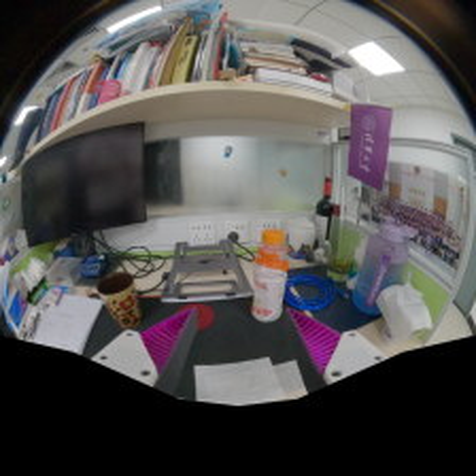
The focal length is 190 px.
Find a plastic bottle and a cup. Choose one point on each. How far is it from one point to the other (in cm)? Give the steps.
Plastic bottle: pixel (270, 268), depth ≈ 30.0 cm
Cup: pixel (113, 285), depth ≈ 32.9 cm
Difference in the image plane ≈ 33.3 cm
Depth difference = 32.9 - 30.0 = 2.9 cm
Straight-line distance = √(difference in the image plane² + depth difference²) = √(33.3² + 2.9²) = 33.4 cm
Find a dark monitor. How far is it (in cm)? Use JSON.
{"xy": [90, 181], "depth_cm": 39.7}
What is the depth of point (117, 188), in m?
0.451
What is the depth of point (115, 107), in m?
0.243
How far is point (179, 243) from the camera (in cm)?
55.5
